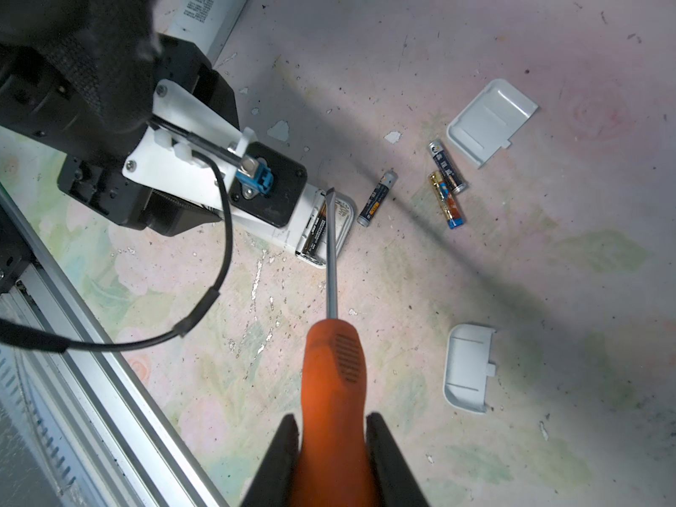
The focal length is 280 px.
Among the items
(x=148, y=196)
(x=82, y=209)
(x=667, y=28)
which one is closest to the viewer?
(x=148, y=196)

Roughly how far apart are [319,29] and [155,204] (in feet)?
0.68

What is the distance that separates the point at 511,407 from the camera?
0.664 feet

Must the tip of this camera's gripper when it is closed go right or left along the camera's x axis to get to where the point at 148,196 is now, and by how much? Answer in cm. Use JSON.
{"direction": "left", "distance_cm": 10.4}

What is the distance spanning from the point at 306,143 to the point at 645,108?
0.804ft

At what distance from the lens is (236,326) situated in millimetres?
247

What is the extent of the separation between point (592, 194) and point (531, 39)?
4.75 inches

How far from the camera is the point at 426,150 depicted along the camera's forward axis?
23.5cm

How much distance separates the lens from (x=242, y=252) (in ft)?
0.83

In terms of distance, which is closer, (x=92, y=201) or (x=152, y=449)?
(x=92, y=201)

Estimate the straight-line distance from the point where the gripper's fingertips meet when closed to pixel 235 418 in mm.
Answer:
186

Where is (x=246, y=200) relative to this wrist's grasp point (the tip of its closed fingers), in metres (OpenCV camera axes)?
(-0.039, -0.078, 0.044)

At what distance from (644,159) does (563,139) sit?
5.1cm

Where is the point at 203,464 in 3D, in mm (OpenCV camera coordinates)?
(-118, 173, 238)

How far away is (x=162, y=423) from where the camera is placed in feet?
0.82

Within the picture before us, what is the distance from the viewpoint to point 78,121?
0.410 feet

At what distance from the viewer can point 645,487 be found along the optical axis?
0.18m

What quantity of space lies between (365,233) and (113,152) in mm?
168

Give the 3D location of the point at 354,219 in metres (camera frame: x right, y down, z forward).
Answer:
(0.014, -0.025, 0.239)

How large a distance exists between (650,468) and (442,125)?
0.26m

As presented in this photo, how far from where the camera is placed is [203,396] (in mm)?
245

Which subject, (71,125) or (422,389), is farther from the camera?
(422,389)

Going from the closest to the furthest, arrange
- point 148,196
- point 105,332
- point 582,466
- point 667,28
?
point 148,196 → point 582,466 → point 667,28 → point 105,332

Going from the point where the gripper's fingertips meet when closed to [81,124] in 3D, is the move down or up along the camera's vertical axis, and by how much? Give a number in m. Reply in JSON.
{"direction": "up", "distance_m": 0.108}

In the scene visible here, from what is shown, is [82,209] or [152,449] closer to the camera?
[152,449]

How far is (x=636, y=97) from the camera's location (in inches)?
8.40

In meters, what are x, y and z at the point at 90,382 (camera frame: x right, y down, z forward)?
(-0.244, 0.119, 0.267)
